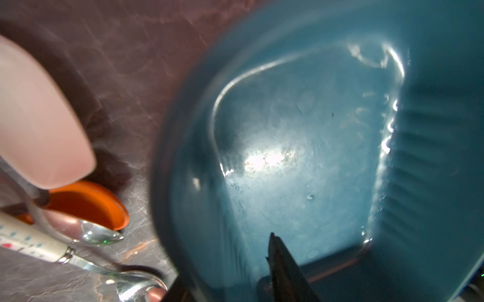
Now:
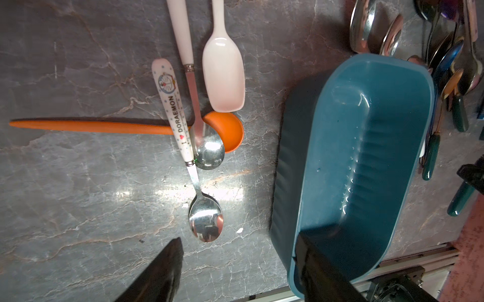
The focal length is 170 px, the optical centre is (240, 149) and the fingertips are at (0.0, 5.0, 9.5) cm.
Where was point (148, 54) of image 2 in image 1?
out of view
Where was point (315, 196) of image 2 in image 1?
[317, 226]
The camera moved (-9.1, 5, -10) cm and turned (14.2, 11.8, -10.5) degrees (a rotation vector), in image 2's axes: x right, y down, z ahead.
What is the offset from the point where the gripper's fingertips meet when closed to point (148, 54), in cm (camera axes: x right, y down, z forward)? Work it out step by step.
In image 1: out of view, so can't triangulate
Depth by eye ~ 14.1 cm
Right of the camera ~ -7.6 cm
Down from the camera ~ -7.4 cm
Offset = (right, down, depth) - fingertips = (-7.6, -7.4, 14.1) - (0.0, 5.0, 9.5) = (-7.6, -12.4, 4.6) cm
Is that point where the fingertips would close? no
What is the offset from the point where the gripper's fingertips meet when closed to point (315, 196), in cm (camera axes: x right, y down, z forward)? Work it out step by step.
In image 1: (317, 226)
Lens distortion: small
With the camera's turn undone = (317, 226) rotated by (-14.2, -11.8, 10.5) degrees = (267, 288)
Parallax in y = 288 - 196 = 92 px
Pixels from centre = 288 - 149 = 139 px
Depth = (focal length * move down - pixels from centre * move ahead) / parallax = (170 * 5 - 139 * (-10)) / 92 = (850 - (-1390)) / 92 = 2240 / 92 = 24.3 cm
Right of the camera ~ 10.8 cm
Down from the camera ~ 6.2 cm
Offset = (right, down, depth) - fingertips = (10.8, 6.2, 24.3) - (0.0, 5.0, 9.5) = (10.8, 1.2, 14.8) cm
Is that point where the fingertips would close? no
